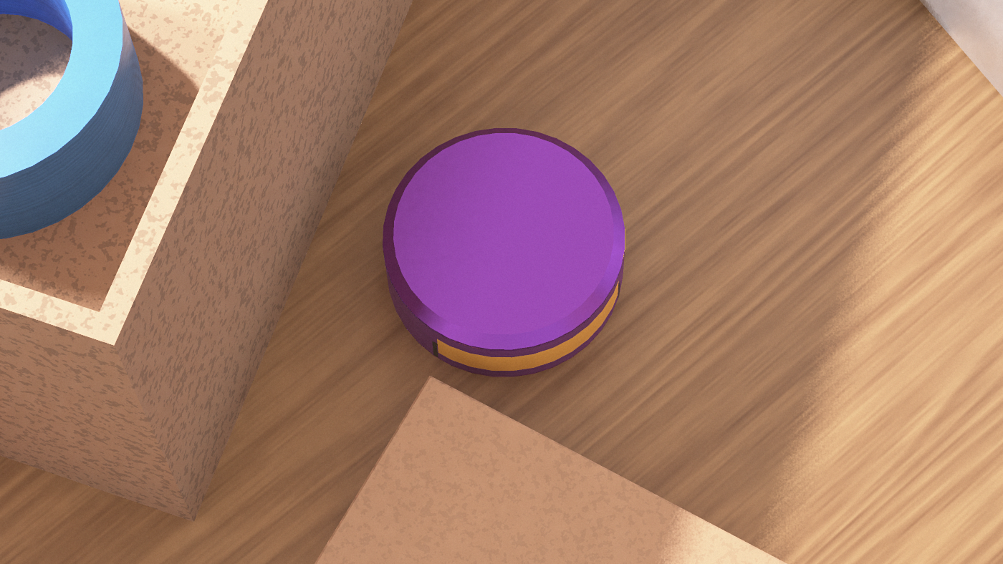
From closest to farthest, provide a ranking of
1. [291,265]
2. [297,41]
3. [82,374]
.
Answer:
[82,374] < [297,41] < [291,265]

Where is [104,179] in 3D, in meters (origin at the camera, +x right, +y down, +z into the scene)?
(-0.145, -0.038, 0.888)

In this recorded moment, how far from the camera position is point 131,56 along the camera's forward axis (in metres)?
0.881

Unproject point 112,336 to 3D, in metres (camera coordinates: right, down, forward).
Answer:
(-0.110, 0.015, 0.689)

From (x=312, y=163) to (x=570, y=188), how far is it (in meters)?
0.091

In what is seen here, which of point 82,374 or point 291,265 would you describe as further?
point 291,265

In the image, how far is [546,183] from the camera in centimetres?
85.4

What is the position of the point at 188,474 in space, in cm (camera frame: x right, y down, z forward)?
(-10.5, 6.5, 81.7)

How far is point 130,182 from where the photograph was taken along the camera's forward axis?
35.13 inches

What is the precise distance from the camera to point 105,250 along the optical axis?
88.2 centimetres

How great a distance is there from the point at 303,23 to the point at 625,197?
0.164 m

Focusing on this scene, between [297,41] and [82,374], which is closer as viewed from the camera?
[82,374]

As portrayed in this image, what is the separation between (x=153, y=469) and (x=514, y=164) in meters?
0.168

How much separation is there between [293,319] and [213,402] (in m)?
0.065

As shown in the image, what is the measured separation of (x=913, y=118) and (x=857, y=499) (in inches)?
5.91

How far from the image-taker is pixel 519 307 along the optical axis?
0.836 meters

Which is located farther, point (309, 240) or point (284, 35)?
point (309, 240)

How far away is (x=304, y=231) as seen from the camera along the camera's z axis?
0.869 meters

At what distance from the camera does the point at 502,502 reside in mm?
818

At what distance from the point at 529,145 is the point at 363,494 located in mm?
138

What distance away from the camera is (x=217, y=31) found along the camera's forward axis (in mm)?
916

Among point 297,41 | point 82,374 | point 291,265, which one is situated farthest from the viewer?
point 291,265

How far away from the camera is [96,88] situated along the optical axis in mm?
854
